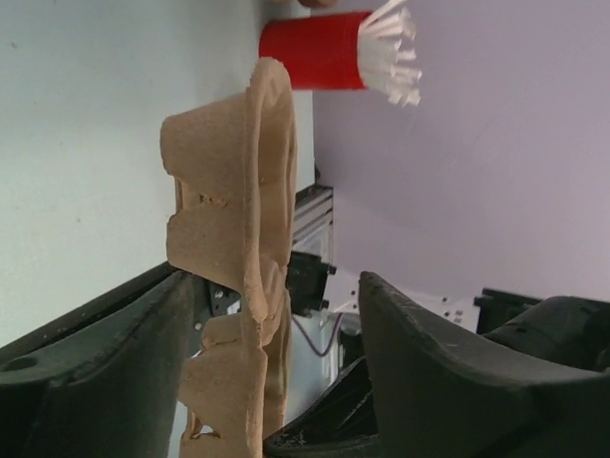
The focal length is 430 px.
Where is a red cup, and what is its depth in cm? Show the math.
Location: (312, 43)
Edges: (314, 17), (314, 89)
Apparent span = 89 - 17 = 72 px
True span: about 9.7 cm
Depth = focal length * true span / apparent span = 430 * 9.7 / 72 = 57.9 cm
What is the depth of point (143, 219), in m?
0.49
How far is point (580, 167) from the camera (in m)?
0.67
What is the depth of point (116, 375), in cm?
8.1
